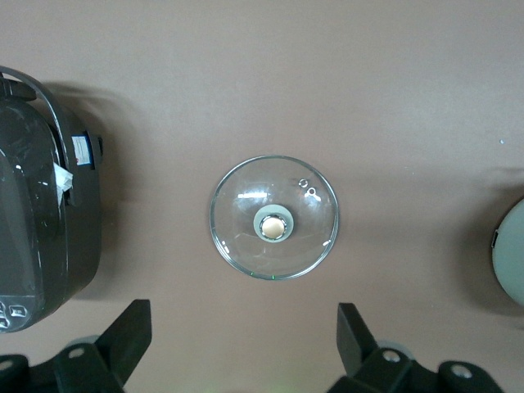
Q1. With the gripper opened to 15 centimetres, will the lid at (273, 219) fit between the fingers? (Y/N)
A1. N.

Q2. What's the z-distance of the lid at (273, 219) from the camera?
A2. 53.8 centimetres.

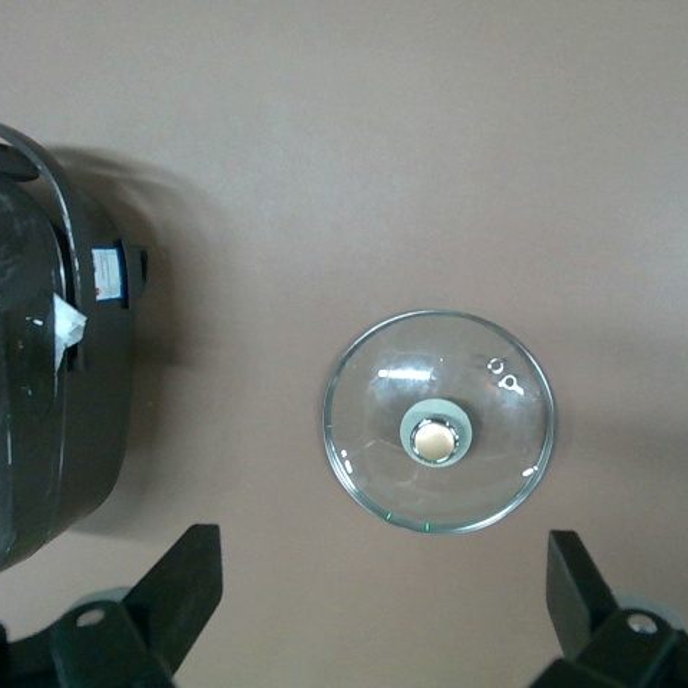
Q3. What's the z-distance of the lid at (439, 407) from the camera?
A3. 54.1 centimetres.

